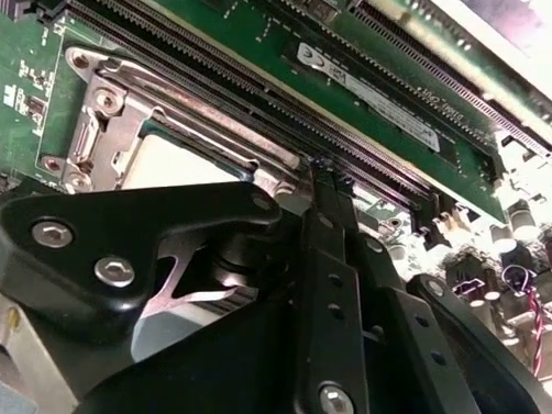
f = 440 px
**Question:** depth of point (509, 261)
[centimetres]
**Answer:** I'd estimate 17.0 cm.

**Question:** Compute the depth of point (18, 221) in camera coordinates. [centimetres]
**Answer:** It's about 7.3 cm away.

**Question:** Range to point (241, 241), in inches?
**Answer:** I'd say 4.3 in.

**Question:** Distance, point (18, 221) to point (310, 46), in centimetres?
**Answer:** Looks like 7.9 cm.

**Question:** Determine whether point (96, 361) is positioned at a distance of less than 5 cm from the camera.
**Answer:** no

